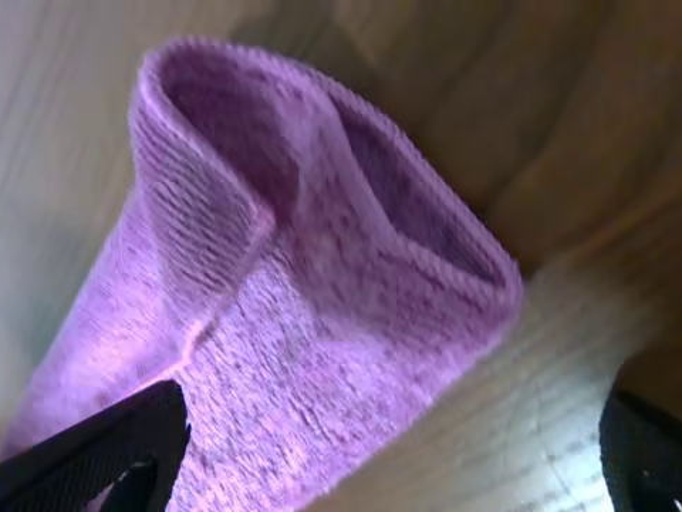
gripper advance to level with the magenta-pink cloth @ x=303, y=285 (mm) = 39
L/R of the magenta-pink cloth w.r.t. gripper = left
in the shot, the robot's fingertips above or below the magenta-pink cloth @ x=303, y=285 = below
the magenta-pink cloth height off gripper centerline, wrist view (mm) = 11 up
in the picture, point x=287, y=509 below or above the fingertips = below
